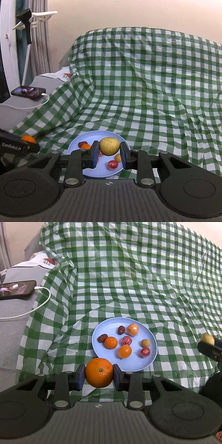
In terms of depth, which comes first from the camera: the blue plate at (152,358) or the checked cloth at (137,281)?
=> That's the blue plate.
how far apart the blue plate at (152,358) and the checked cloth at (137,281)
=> I get 43.0 cm.
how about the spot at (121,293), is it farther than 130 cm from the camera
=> No
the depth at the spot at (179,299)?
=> 59.2 cm.
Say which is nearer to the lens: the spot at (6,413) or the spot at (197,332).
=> The spot at (6,413) is in front.
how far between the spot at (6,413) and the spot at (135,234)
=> ~76.1 cm
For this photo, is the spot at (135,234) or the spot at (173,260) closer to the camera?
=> The closer one is the spot at (135,234).
